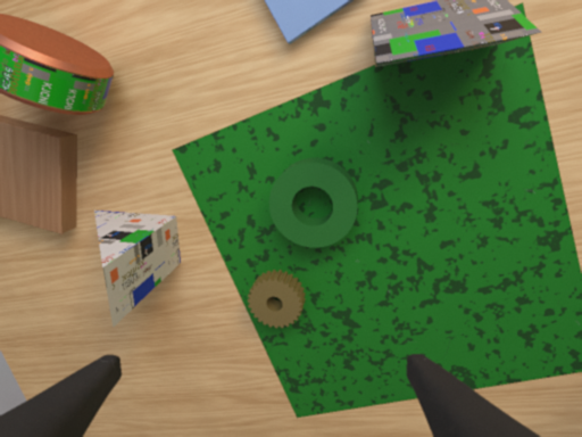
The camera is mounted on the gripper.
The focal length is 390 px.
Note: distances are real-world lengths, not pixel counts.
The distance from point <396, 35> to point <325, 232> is 14 cm.
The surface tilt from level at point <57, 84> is 50°.
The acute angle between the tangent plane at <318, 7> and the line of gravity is 90°.
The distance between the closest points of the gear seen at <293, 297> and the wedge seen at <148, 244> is 7 cm.
